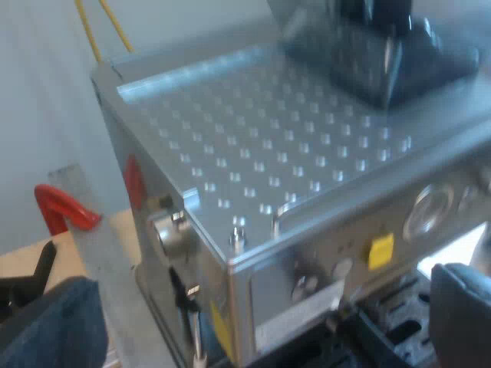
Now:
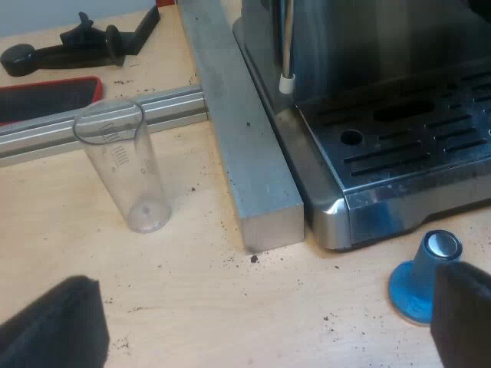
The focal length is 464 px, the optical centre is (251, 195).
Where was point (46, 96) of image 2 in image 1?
out of view
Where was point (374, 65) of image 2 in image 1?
hidden
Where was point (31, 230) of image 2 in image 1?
out of view
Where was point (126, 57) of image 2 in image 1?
[29, 304]
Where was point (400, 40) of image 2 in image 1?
hidden
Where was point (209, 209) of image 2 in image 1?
out of view
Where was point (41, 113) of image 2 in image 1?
out of view
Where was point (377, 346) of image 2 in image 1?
out of view
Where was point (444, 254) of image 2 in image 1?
out of view
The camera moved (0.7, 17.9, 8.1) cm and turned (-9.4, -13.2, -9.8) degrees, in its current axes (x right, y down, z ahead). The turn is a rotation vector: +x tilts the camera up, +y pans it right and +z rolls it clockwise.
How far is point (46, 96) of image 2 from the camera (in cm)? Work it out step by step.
Same point in image 1: out of view, so can't triangulate
Estimated depth ≈ 53.7 cm
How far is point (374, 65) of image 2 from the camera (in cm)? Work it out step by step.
Same point in image 1: hidden, so can't triangulate
Estimated depth ≈ 42.0 cm
